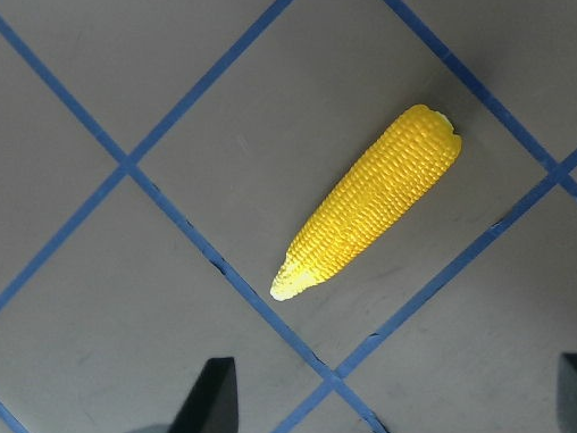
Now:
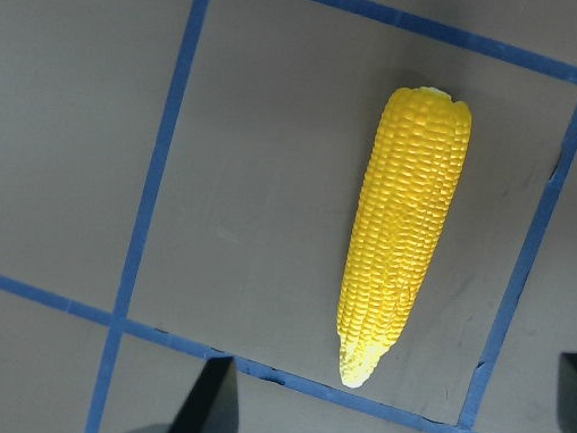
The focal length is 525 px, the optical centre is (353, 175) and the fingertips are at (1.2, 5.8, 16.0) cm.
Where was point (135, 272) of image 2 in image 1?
[161, 135]
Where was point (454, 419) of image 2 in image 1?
[334, 366]
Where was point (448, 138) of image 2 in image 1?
[436, 154]
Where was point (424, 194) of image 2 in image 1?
[399, 184]
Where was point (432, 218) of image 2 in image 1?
[396, 205]
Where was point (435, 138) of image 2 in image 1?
[427, 149]
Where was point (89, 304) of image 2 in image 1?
[114, 139]
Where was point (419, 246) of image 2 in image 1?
[377, 219]
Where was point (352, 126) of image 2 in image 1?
[374, 114]
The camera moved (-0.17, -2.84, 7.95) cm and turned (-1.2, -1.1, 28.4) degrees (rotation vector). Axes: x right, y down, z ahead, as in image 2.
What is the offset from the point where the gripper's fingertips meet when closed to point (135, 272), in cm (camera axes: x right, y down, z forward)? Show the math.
Same point in image 1: (161, 135)
Lens distortion: small
With the camera's turn undone = (161, 135) rotated by (1.2, 1.1, -28.4) degrees = (173, 218)
Disparity in y = 218 - 272 = -54 px
Pixels from centre = 218 - 175 = 43 px
Depth = (focal length × move down - pixels from centre × move ahead) / disparity = (525 × (-2.84) - 43 × 7.95) / (-54) = (-1491 - 341.85) / (-54) = -1832.85 / (-54) = 33.9 cm
Right of the camera = (x - centre x) × depth / focal length = (135 - 353) × 33.9 / 525 = -14.1 cm
Down from the camera = (y - centre y) × depth / focal length = (272 - 175) × 33.9 / 525 = 6.3 cm
From the fingertips = (right, down, depth) - fingertips = (-14.1, 6.3, 33.9) - (1.2, 5.8, 16.0) = (-15.3, 0.5, 17.9) cm
Between the fingers? no
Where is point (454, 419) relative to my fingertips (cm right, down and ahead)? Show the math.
Same point in image 1: (334, 366)
Lens distortion: small
With the camera's turn undone = (334, 366) rotated by (1.2, 1.1, -28.4) degrees = (434, 338)
Disparity in y = 338 - 419 = -81 px
Pixels from centre = 338 - 175 = 163 px
Depth = (focal length × move down - pixels from centre × move ahead) / disparity = (525 × (-2.84) - 163 × 7.95) / (-81) = (-1491 - 1295.85) / (-81) = -2786.85 / (-81) = 34.4 cm
Right of the camera = (x - centre x) × depth / focal length = (454 - 353) × 34.4 / 525 = 6.6 cm
Down from the camera = (y - centre y) × depth / focal length = (419 - 175) × 34.4 / 525 = 16.0 cm
From the fingertips = (right, down, depth) - fingertips = (6.6, 16.0, 34.4) - (1.2, 5.8, 16.0) = (5.4, 10.2, 18.4) cm
Between the fingers? no
